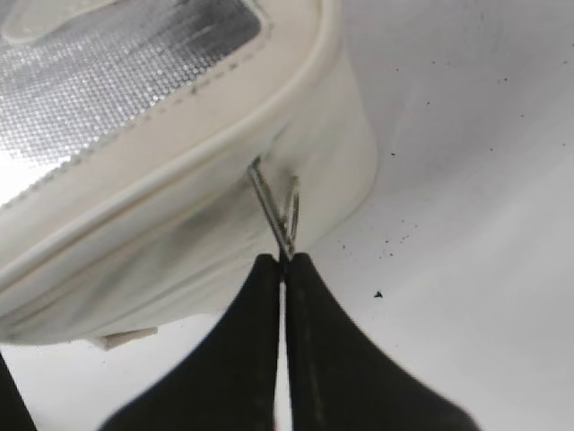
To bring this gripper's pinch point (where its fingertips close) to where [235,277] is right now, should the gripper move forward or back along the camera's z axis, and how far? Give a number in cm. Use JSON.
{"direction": "forward", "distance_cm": 4.4}

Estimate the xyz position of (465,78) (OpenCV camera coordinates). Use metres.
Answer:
(0.077, -0.053, 0.193)

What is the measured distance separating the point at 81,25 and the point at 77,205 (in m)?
0.044

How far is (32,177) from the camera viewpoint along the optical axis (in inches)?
3.46

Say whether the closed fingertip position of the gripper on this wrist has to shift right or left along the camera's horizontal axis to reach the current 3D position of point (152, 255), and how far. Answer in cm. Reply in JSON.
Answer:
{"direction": "left", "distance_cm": 3.1}

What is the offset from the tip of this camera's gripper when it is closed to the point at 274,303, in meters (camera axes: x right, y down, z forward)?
(-0.002, -0.004, -0.028)

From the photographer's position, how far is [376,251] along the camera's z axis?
0.195 metres

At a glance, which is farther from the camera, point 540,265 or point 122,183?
point 540,265

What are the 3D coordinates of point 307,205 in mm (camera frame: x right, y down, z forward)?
(6, 2, 155)

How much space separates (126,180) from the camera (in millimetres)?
83

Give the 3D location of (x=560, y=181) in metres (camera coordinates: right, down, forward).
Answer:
(0.108, -0.007, 0.176)

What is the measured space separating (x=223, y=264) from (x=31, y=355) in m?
0.168

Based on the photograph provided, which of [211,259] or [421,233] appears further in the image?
[421,233]

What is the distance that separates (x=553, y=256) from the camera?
173 millimetres

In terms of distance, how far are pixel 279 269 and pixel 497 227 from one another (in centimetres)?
11.5

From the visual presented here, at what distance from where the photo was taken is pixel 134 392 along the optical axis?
0.725 ft

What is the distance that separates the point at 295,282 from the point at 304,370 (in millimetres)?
31

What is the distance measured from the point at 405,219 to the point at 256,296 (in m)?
0.115

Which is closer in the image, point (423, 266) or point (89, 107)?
point (89, 107)

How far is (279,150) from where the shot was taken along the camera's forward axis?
0.346ft

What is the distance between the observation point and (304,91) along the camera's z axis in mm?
86

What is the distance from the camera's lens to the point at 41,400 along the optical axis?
0.778ft

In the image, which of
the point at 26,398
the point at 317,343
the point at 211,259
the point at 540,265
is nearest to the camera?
the point at 317,343

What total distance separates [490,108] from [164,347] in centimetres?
18.8

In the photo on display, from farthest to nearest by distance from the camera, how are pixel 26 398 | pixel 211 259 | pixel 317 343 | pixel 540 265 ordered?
pixel 26 398 → pixel 540 265 → pixel 211 259 → pixel 317 343

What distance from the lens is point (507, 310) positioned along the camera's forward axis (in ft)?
0.577

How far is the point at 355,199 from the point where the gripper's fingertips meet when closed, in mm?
80
